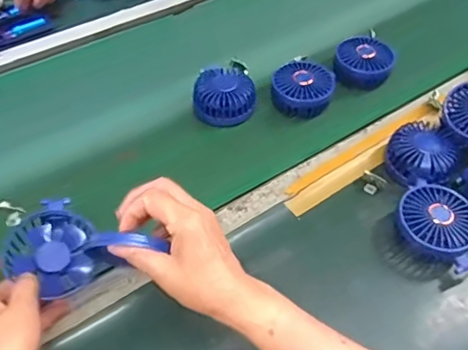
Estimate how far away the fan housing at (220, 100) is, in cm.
71.4
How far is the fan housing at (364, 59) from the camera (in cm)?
75.6
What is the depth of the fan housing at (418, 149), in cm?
64.3
